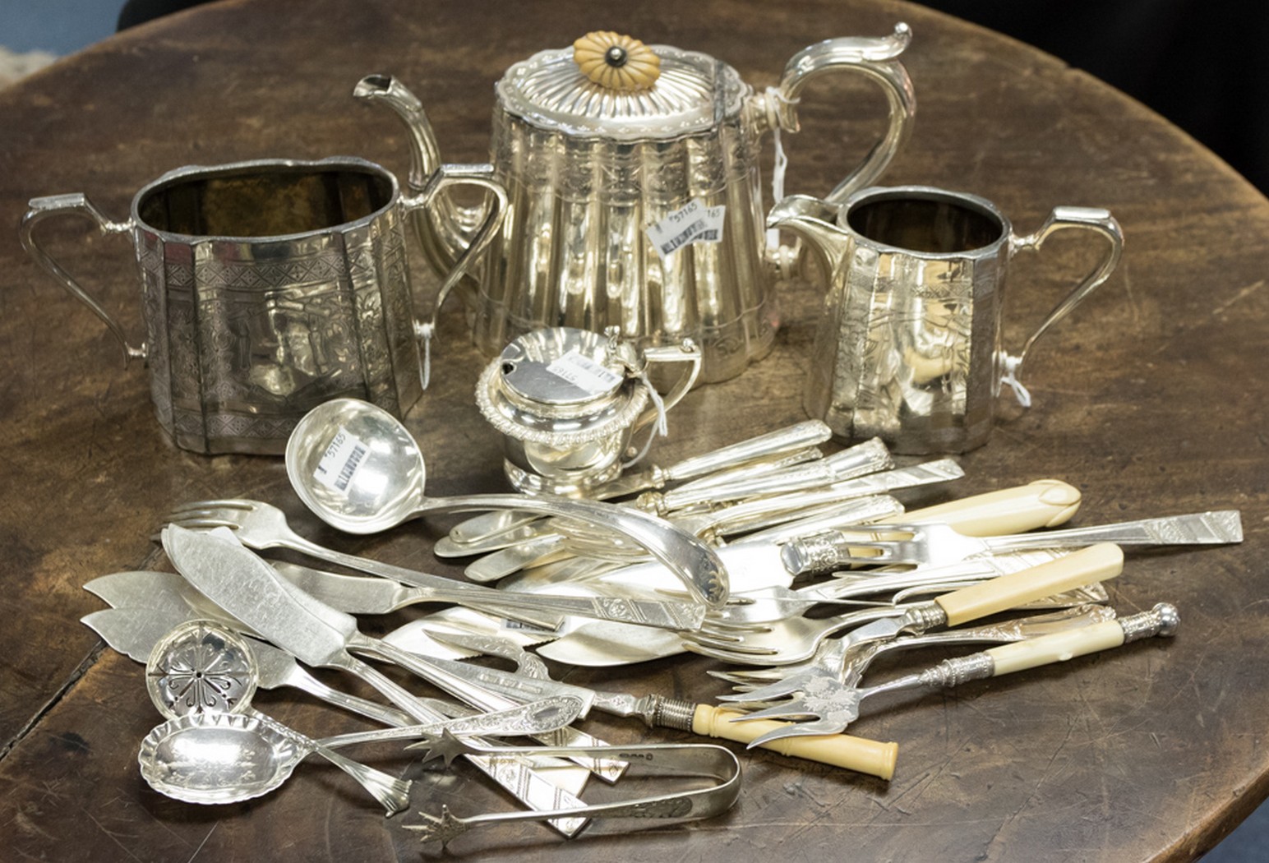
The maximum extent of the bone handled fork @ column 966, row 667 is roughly 16 centimeters.
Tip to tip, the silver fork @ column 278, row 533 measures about 20 centimeters.
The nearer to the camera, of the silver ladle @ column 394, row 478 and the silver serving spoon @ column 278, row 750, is the silver serving spoon.
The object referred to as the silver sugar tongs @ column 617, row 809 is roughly 11 centimeters long.
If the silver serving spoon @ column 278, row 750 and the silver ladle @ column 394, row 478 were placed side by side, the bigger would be the silver ladle.
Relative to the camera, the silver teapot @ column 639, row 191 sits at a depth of 82 centimeters.
